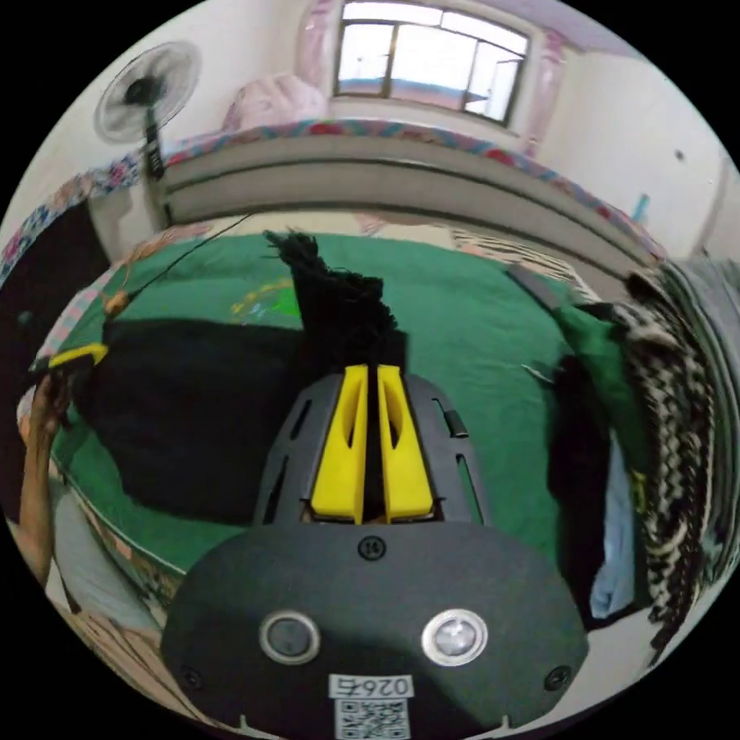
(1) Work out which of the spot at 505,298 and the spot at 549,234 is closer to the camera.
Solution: Should be the spot at 505,298.
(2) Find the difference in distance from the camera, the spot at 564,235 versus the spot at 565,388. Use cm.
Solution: The spot at 564,235 is farther by 70 cm.
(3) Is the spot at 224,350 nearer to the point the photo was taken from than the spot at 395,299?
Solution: yes
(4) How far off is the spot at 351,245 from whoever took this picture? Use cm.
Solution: Its depth is about 59 cm.
